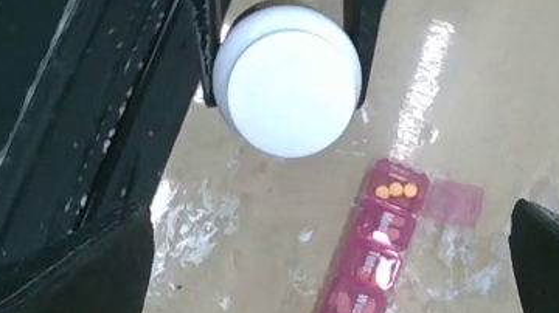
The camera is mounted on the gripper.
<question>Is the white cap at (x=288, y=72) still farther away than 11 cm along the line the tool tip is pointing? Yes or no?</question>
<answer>no</answer>
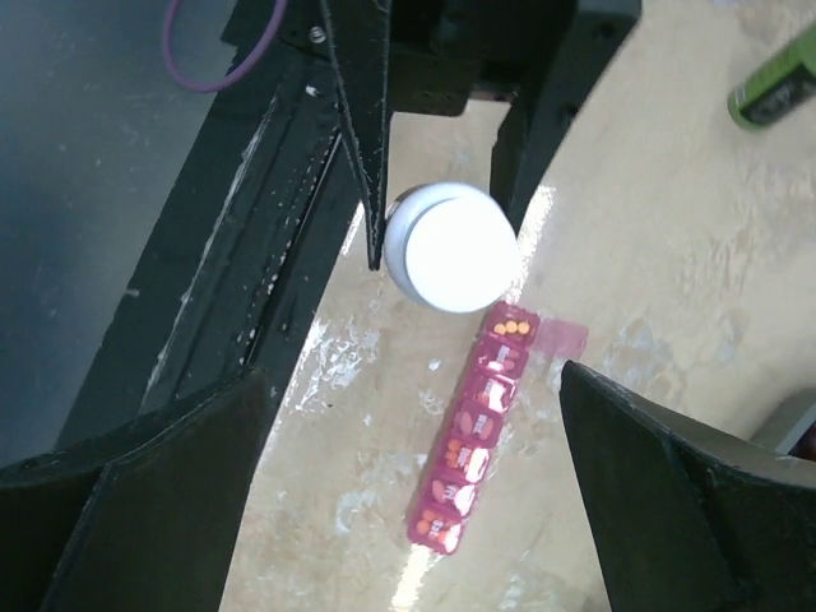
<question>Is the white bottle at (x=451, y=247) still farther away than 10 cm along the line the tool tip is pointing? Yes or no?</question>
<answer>no</answer>
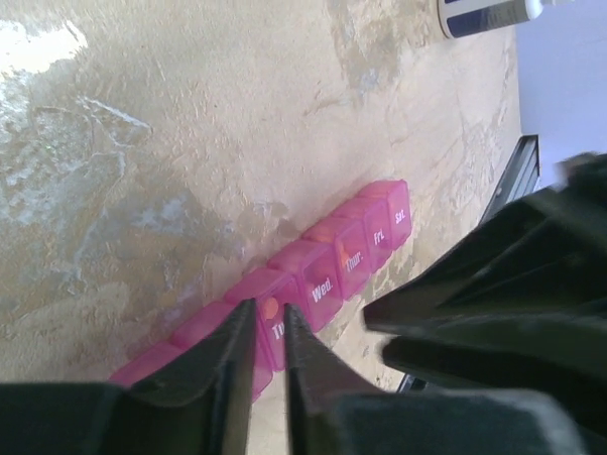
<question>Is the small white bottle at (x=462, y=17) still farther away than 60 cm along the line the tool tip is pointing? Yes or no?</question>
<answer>no</answer>
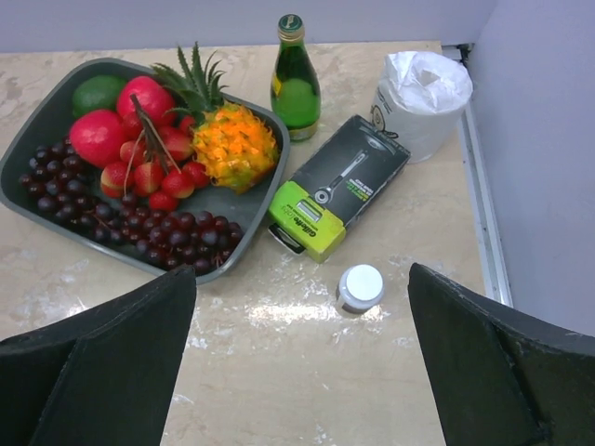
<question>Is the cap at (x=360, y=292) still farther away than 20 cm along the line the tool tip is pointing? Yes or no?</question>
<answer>no</answer>
